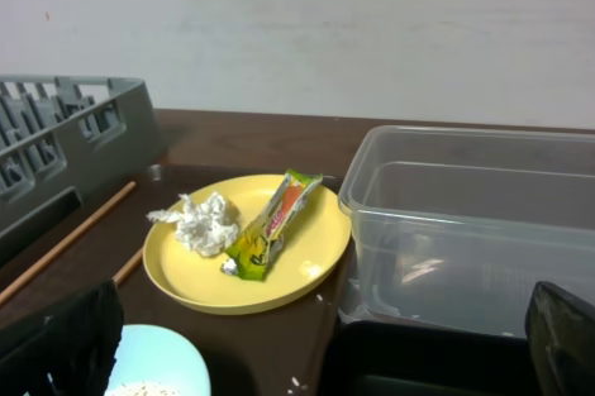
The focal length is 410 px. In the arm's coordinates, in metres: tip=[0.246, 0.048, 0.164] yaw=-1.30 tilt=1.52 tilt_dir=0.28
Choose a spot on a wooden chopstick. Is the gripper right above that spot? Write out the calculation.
Wooden chopstick: pixel (57, 251)
Going straight down, the gripper lands: below the image
Offset right in the image ≈ -0.269 m
Offset up in the image ≈ 0.238 m
Image right, in the arm's axes = (cos(yaw), sin(yaw)) = (cos(-1.30), sin(-1.30)) = (0.267, -0.964)
Image up, in the arm's axes = (-sin(yaw), cos(yaw)) = (0.964, 0.267)
Move = offset right × image right + offset up × image up = -0.269 × (0.267, -0.964) + 0.238 × (0.964, 0.267) = (0.158, 0.323) m
Goal = tip + move = (0.246, 0.048) + (0.158, 0.323) = (0.404, 0.371) m
Length of the move = √(0.158² + 0.323²) = 0.360 m
Lined up (within 0.02 m)? 0.360 ≥ 0.02, so no
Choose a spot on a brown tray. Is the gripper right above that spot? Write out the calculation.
Brown tray: pixel (262, 349)
Going straight down, the gripper lands: below the image
Offset right in the image ≈ -0.058 m
Offset up in the image ≈ 0.125 m
Image right, in the arm's axes = (cos(yaw), sin(yaw)) = (cos(-1.30), sin(-1.30)) = (0.267, -0.964)
Image up, in the arm's axes = (-sin(yaw), cos(yaw)) = (0.964, 0.267)
Move = offset right × image right + offset up × image up = -0.058 × (0.267, -0.964) + 0.125 × (0.964, 0.267) = (0.105, 0.089) m
Goal = tip + move = (0.246, 0.048) + (0.105, 0.089) = (0.351, 0.137) m
Length of the move = √(0.105² + 0.089²) = 0.138 m
Lined up (within 0.02 m)? 0.138 ≥ 0.02, so no
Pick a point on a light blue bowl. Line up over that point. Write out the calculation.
Light blue bowl: pixel (158, 358)
Going straight down, the gripper lands: below the image
Offset right in the image ≈ -0.110 m
Offset up in the image ≈ 0.093 m
Image right, in the arm's axes = (cos(yaw), sin(yaw)) = (cos(-1.30), sin(-1.30)) = (0.267, -0.964)
Image up, in the arm's axes = (-sin(yaw), cos(yaw)) = (0.964, 0.267)
Move = offset right × image right + offset up × image up = -0.110 × (0.267, -0.964) + 0.093 × (0.964, 0.267) = (0.060, 0.131) m
Goal = tip + move = (0.246, 0.048) + (0.060, 0.131) = (0.306, 0.179) m
Length of the move = √(0.060² + 0.131²) = 0.144 m
Already lined up (within 0.02 m)? 0.144 ≥ 0.02, so no
